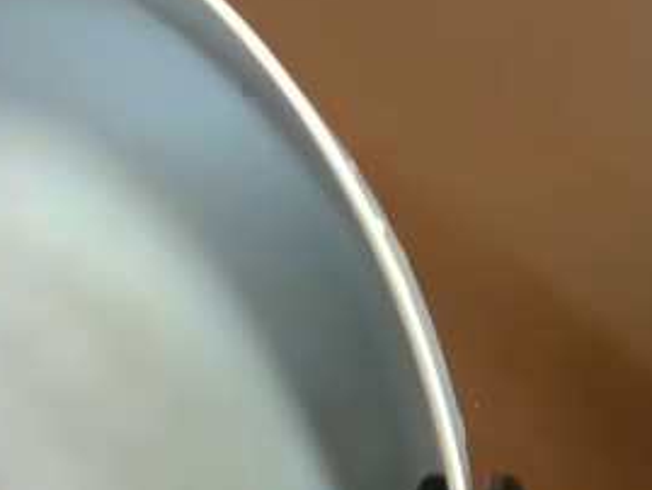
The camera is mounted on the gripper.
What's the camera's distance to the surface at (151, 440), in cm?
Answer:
13.4
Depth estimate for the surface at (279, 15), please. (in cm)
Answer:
50.9
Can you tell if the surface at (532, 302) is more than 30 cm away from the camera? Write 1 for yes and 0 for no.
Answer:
1
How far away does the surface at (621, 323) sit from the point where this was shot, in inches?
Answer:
26.5
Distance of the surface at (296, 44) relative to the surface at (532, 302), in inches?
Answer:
11.1
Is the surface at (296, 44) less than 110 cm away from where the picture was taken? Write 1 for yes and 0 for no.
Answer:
1
